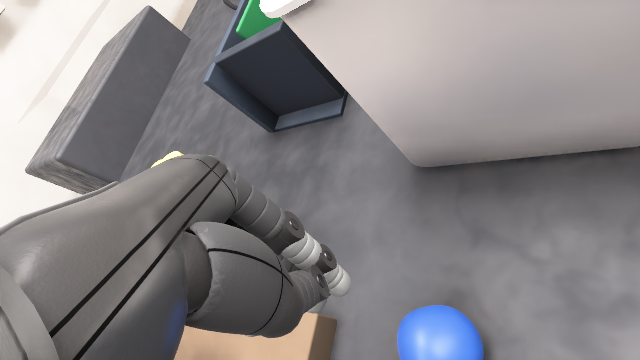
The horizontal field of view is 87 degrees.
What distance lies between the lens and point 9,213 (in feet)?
5.49

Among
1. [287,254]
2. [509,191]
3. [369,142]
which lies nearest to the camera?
[287,254]

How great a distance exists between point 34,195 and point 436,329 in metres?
2.20

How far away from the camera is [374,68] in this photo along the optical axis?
0.625 ft

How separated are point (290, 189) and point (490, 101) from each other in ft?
0.78

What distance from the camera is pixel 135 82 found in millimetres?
896

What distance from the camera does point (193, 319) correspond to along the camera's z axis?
0.247ft

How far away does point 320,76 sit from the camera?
1.184 ft

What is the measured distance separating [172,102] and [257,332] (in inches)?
31.98

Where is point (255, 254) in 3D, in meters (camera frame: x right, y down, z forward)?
(-0.016, 0.018, 0.083)

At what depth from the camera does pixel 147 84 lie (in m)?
0.92

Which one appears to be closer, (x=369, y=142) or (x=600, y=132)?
(x=600, y=132)

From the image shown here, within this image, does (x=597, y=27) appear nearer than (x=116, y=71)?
Yes

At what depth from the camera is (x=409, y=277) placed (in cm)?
25.2

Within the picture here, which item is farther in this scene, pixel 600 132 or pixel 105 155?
pixel 105 155

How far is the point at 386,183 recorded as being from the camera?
0.30 metres

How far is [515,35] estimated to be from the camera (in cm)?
15.1

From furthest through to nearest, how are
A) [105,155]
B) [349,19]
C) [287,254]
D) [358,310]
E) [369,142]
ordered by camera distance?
[105,155], [369,142], [358,310], [349,19], [287,254]

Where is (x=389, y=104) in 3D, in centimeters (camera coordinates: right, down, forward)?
(4.5, -4.8, 21.6)

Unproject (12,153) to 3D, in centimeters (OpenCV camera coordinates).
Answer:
(-154.7, -13.3, 169.7)

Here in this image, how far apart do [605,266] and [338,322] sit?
0.18m

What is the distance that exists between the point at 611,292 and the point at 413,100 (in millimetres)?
149

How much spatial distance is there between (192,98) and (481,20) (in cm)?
67.9
